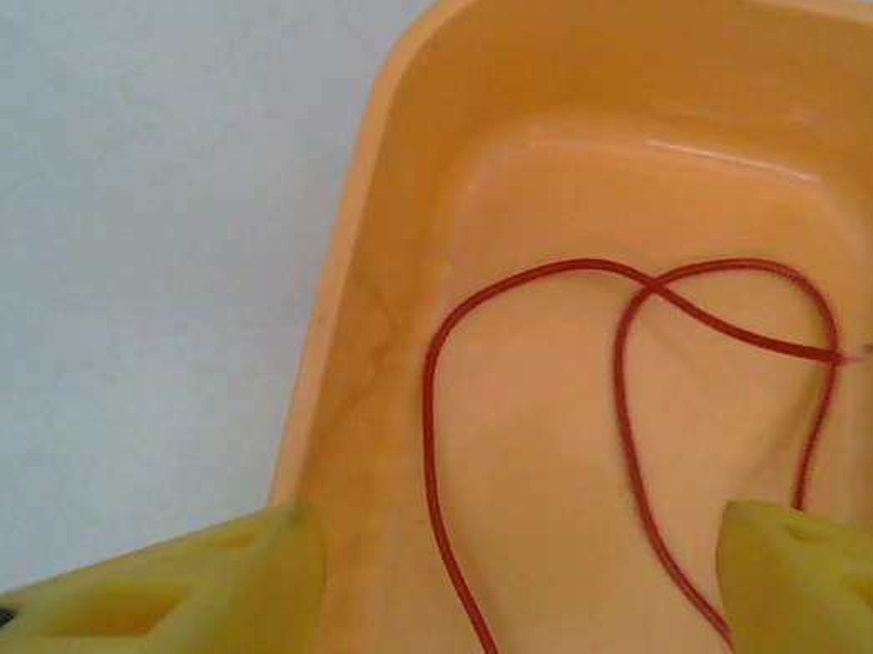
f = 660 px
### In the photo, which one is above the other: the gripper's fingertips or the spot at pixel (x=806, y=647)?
the gripper's fingertips

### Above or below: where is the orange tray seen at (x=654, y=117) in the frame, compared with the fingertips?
above

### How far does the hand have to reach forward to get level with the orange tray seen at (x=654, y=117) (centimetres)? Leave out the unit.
13.5

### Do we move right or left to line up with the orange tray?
right

